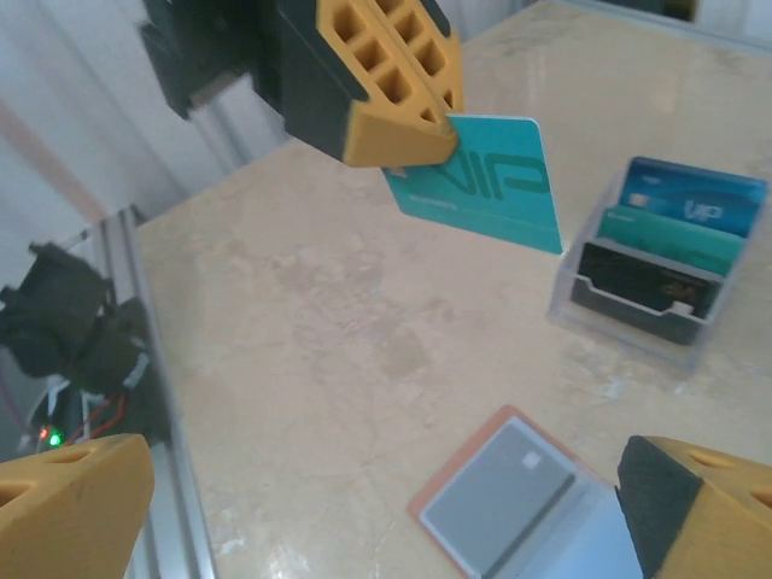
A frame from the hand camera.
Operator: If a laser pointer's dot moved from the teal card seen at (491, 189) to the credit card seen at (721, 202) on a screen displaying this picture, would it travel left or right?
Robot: right
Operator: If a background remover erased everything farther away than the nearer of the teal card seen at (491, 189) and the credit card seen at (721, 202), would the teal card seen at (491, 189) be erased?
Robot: no
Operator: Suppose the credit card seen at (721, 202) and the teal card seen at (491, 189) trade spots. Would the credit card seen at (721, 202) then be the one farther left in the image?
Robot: yes
